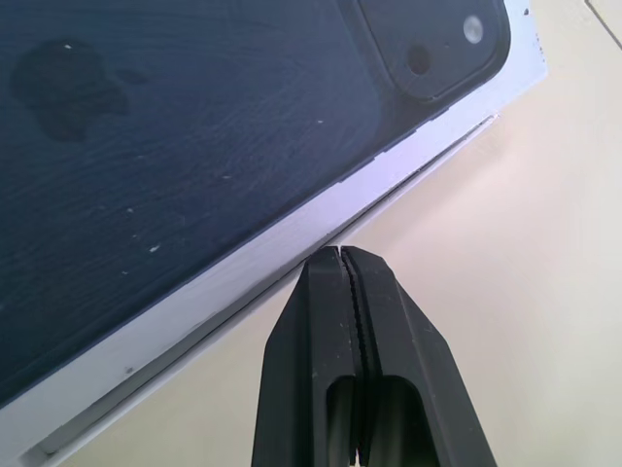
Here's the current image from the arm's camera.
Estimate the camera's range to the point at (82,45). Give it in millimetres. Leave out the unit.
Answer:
75
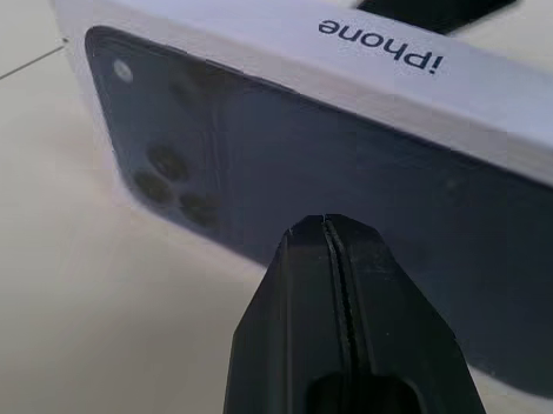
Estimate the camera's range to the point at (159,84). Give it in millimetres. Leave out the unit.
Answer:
125
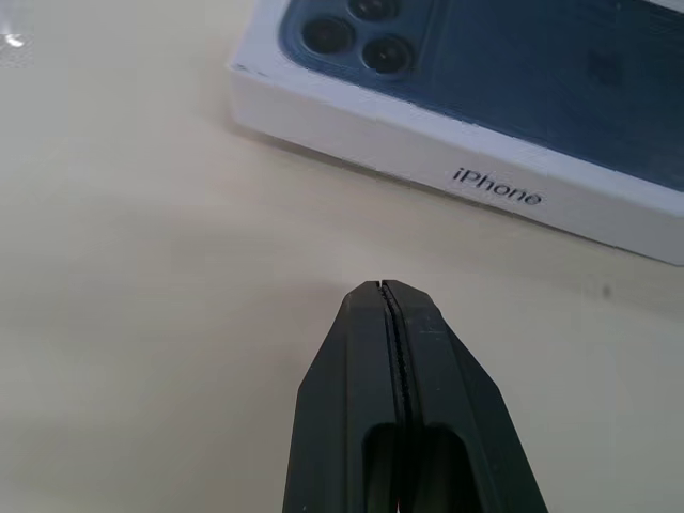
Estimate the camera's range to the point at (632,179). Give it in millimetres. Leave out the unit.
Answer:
108
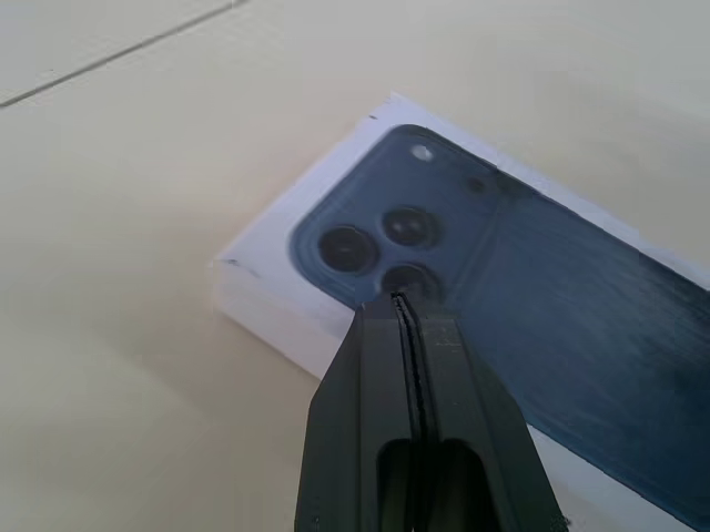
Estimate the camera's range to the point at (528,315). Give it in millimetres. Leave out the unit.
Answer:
118
